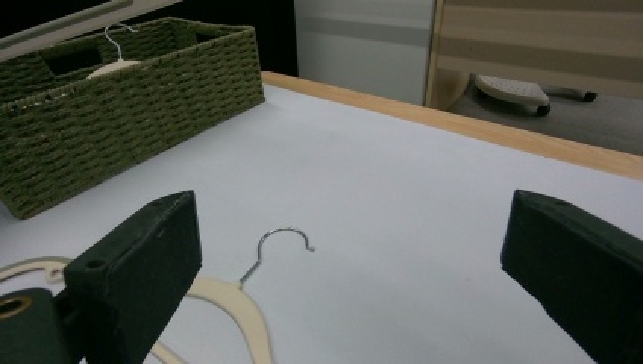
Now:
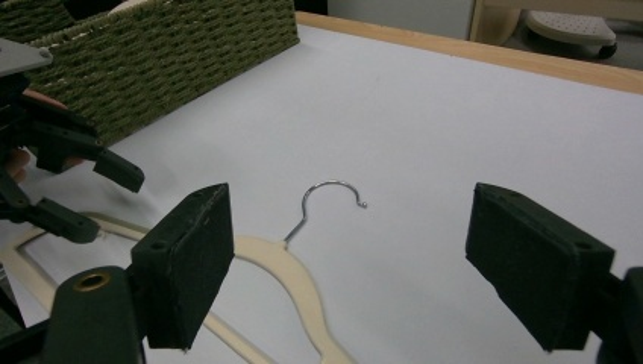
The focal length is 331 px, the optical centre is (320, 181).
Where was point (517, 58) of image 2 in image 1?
[451, 121]
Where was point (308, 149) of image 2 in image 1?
[266, 198]
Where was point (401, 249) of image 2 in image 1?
[341, 287]
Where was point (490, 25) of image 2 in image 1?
[443, 85]
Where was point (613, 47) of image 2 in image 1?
[547, 107]
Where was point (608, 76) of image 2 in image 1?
[521, 139]
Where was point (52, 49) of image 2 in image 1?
[34, 107]
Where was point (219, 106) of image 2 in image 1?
[187, 158]
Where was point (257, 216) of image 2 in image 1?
[216, 259]
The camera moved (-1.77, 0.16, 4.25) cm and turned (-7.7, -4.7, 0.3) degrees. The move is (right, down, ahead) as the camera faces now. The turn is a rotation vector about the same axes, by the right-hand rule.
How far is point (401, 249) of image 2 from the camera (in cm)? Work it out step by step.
In image 1: (341, 287)
Lens distortion: small
Corrected for the turn = (341, 287) rotated by (7.7, 4.7, -0.3) degrees = (368, 240)
Disparity in x = 368 - 401 = -33 px
Pixels from centre = 368 - 320 = 48 px
Depth = (focal length · move right - pixels from centre · move ahead) / disparity = (331 · (-1.77) - 48 · 4.25) / (-33) = (-585.87 - 204) / (-33) = -789.87 / (-33) = 23.9 cm
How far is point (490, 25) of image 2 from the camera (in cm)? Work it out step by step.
In image 1: (443, 85)
Lens distortion: small
Corrected for the turn = (443, 85) rotated by (7.7, 4.7, -0.3) degrees = (482, 29)
Disparity in x = 482 - 490 = -8 px, too small to triangulate
Depth by eye ≈ 144.8 cm
